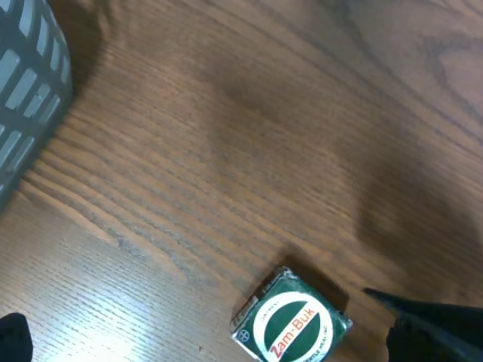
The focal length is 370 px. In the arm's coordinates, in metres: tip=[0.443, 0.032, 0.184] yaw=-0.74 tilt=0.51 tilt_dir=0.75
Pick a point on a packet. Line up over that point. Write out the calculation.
Packet: pixel (292, 328)
Going straight down, the gripper lands at: (194, 261)
Gap right in the image ≈ 0.070 m
Gap up in the image ≈ -0.044 m
Image right, in the arm's axes = (cos(yaw), sin(yaw)) = (cos(-0.74), sin(-0.74)) = (0.738, -0.674)
Image up, in the arm's axes = (-sin(yaw), cos(yaw)) = (0.674, 0.738)
Move = gap right × image right + gap up × image up = 0.070 × (0.738, -0.674) + (-0.044) × (0.674, 0.738) = (0.022, -0.080) m
Target = tip + move = (0.443, 0.032) + (0.022, -0.080) = (0.465, -0.048) m
Length of the move = √(0.022² + (-0.080)²) = 0.083 m
Lined up before moving (within 0.02 m)? 0.083 ≥ 0.02, so no
